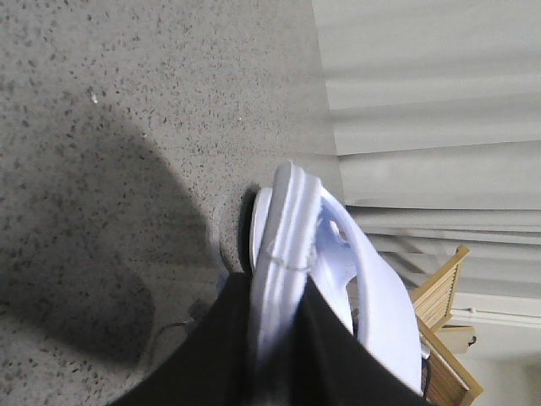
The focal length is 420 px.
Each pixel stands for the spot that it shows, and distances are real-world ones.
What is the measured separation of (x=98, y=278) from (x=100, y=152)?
0.056 meters

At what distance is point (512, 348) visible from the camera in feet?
5.011

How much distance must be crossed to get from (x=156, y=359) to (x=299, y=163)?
0.346 metres

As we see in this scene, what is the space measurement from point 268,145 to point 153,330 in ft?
0.749

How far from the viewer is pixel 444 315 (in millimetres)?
1251

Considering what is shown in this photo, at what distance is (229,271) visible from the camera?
324 millimetres

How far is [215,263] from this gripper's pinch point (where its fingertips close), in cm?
19.0

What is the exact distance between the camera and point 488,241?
40.00 inches

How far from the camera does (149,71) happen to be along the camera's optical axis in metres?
0.219

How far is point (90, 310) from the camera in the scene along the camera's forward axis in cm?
18.1

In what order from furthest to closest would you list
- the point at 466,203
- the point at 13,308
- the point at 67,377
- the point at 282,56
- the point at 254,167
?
the point at 466,203 → the point at 282,56 → the point at 254,167 → the point at 67,377 → the point at 13,308

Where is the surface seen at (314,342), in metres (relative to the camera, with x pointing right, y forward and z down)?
(0.008, 0.080, 0.030)

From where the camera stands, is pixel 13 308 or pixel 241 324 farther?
pixel 13 308

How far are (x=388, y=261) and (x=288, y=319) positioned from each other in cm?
116.3

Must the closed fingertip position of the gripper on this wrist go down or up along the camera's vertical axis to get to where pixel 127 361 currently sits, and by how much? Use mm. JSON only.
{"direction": "down", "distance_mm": 53}

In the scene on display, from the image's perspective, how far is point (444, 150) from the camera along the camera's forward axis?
79.1 cm

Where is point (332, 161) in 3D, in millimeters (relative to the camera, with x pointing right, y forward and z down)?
(115, 775, -47)

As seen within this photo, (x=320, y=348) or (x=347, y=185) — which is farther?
(x=347, y=185)

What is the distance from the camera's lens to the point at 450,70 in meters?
0.644

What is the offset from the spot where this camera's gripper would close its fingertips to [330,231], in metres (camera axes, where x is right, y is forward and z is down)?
(0.024, 0.050, -0.015)

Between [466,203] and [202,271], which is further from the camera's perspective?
[466,203]

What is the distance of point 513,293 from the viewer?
1.185 meters

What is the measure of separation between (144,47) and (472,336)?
5.341 feet

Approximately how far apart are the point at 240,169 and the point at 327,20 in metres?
0.372

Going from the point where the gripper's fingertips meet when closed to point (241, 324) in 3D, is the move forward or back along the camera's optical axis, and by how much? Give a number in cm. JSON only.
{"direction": "back", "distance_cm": 2.9}

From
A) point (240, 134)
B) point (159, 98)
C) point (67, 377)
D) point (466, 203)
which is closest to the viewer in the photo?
point (67, 377)

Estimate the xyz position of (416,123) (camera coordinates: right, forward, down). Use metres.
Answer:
(0.260, 0.748, -0.111)
